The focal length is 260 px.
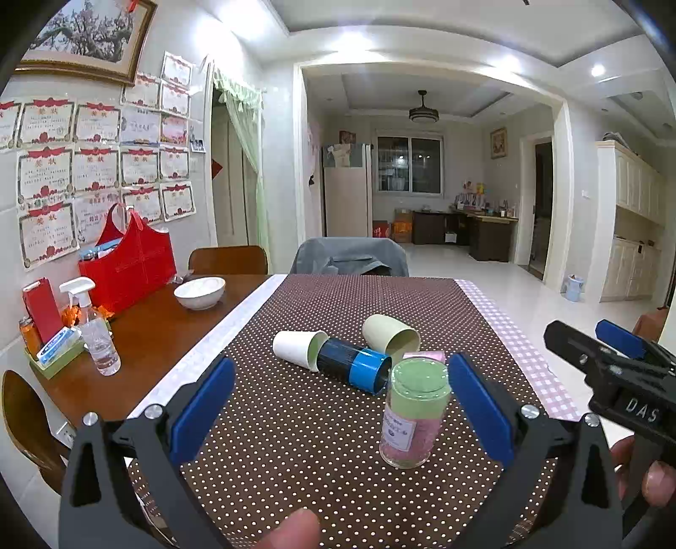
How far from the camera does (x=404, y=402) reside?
0.215 m

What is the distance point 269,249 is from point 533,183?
151.41 inches

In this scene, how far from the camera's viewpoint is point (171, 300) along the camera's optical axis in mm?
744

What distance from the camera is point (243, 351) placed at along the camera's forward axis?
49.3 centimetres

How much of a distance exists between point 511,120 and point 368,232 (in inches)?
122.85

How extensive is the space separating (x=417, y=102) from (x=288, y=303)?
4346mm

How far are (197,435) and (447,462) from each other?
30.4cm

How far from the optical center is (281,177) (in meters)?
2.320

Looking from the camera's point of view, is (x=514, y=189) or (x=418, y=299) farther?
(x=514, y=189)

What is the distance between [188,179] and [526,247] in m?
4.286

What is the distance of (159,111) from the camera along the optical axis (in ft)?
2.839

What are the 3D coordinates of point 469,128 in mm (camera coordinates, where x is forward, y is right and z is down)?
(3971, 2570, -3044)

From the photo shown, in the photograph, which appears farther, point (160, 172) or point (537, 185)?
point (537, 185)

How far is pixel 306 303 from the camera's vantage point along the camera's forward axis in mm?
701

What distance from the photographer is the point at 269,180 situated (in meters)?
2.321

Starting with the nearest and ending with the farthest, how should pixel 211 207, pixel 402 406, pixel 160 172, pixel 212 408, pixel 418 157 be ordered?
1. pixel 212 408
2. pixel 402 406
3. pixel 160 172
4. pixel 211 207
5. pixel 418 157

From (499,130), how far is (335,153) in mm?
2933

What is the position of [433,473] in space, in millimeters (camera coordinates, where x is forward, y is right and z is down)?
(233, 113, 225)

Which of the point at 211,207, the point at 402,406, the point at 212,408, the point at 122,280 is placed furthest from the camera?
the point at 211,207

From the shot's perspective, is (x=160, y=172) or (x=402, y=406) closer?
(x=402, y=406)

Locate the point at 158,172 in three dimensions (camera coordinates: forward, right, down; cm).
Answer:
(98.6, -90.1, -55.9)

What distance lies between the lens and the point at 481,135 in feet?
13.106

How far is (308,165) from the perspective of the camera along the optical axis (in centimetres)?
261.0
